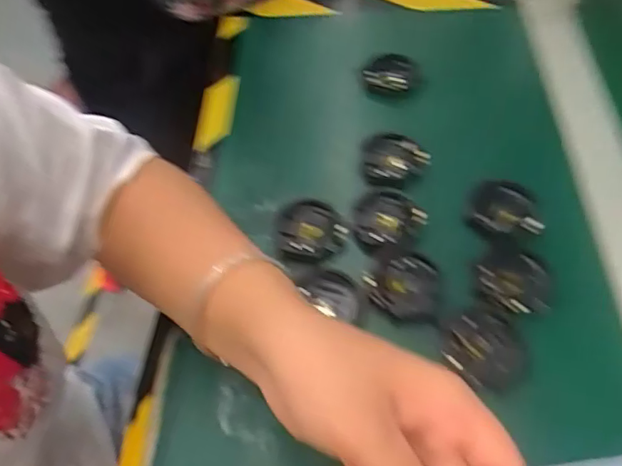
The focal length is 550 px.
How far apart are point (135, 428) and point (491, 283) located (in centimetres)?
24.3

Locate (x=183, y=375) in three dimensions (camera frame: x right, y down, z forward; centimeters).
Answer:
(-8.2, 9.2, 35.2)

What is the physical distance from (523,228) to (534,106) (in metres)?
0.185

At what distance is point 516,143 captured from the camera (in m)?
0.545

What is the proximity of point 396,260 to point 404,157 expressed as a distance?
0.094 metres

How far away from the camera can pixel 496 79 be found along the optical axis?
0.508 metres

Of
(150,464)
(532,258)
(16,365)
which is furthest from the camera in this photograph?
(532,258)

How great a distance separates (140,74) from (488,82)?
480 mm

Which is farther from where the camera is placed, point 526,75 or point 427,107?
point 427,107

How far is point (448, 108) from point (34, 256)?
0.405 meters

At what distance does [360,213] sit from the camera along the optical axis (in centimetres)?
40.4

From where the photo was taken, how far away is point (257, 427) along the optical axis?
0.323m

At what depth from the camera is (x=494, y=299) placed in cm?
35.4

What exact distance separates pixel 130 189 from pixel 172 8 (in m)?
0.288

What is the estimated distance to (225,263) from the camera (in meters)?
0.289

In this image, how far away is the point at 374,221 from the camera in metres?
0.398

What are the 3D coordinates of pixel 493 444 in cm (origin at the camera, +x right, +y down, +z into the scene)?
(7.5, 8.7, 22.6)

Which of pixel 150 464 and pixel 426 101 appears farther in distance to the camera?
pixel 426 101

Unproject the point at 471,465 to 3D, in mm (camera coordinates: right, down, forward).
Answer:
(67, 97, 228)

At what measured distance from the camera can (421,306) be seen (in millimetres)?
359

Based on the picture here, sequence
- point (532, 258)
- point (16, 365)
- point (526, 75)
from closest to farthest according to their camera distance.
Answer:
point (16, 365) < point (532, 258) < point (526, 75)

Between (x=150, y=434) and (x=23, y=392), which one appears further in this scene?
(x=150, y=434)

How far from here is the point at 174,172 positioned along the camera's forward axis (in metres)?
0.363
